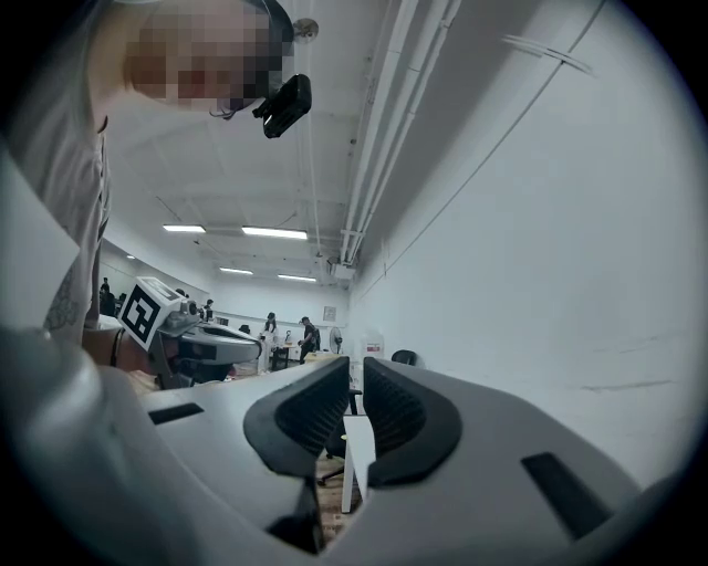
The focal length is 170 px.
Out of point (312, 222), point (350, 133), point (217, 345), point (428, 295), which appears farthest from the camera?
point (312, 222)

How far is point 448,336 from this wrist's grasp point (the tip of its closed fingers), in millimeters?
1058

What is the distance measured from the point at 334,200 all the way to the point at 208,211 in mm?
3129

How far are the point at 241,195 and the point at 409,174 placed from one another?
308.6 cm

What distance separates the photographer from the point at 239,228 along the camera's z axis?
358.3 cm

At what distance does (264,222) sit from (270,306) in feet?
9.775

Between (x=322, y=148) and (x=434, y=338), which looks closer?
(x=434, y=338)

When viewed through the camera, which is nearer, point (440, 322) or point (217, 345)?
point (217, 345)

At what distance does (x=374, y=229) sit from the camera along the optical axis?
10.216 feet

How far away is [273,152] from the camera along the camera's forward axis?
2.005 m

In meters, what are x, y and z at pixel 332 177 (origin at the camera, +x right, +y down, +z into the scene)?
(-0.383, -1.694, 2.540)

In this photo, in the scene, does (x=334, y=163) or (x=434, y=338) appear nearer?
(x=434, y=338)

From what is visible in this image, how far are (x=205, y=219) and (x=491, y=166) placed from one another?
210.97 inches

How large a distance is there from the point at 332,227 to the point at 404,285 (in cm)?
250.5

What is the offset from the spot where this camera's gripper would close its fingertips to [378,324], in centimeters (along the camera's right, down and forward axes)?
(35.4, 62.4, 230.3)

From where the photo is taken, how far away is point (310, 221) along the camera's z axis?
3.436 meters

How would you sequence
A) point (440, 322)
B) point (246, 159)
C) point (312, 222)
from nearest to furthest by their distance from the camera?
point (440, 322) → point (246, 159) → point (312, 222)

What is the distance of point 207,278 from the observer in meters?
5.037

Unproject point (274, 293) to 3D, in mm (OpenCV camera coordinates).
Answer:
(-2763, 510, 5420)

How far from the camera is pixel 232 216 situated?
10.703 feet

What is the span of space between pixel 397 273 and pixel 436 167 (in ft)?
3.736

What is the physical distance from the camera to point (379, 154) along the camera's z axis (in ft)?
3.989

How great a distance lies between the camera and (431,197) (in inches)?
47.83

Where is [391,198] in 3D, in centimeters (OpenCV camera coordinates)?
(51.2, -115.3, 224.4)

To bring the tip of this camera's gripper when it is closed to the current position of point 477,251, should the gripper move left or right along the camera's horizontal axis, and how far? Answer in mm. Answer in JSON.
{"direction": "right", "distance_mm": 644}

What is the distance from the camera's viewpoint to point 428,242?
1.258 m

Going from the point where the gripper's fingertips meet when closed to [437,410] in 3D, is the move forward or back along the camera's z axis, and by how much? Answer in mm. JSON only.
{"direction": "back", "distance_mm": 56}
